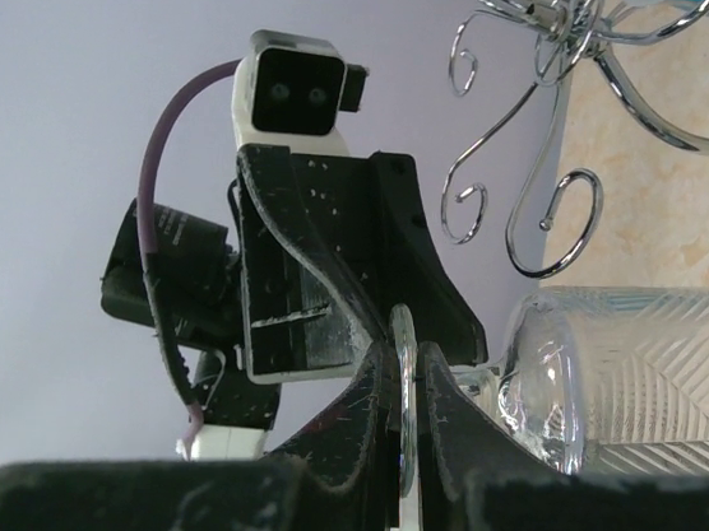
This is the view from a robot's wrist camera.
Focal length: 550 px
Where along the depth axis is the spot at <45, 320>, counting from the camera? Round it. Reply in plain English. I'd say 81 cm.
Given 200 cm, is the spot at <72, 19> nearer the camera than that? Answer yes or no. Yes
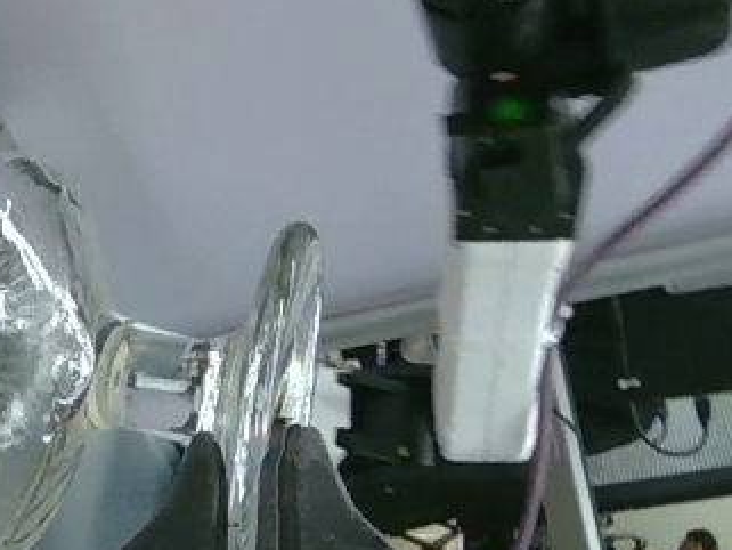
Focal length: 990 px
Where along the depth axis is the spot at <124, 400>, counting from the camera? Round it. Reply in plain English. I'd say 15 cm.
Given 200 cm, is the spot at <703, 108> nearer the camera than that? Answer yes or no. Yes
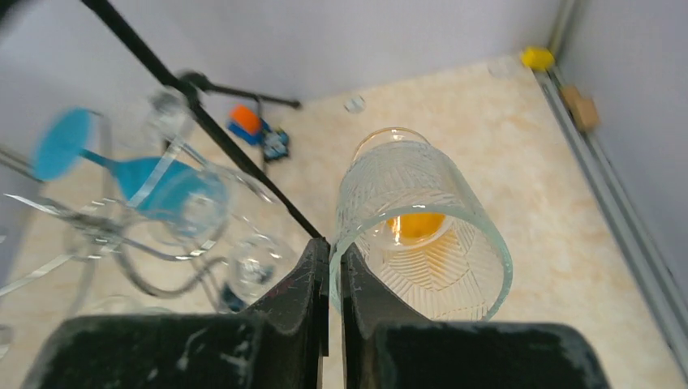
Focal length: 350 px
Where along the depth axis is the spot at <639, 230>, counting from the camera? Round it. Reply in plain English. I'd say 50 cm.
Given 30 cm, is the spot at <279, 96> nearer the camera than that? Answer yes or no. No
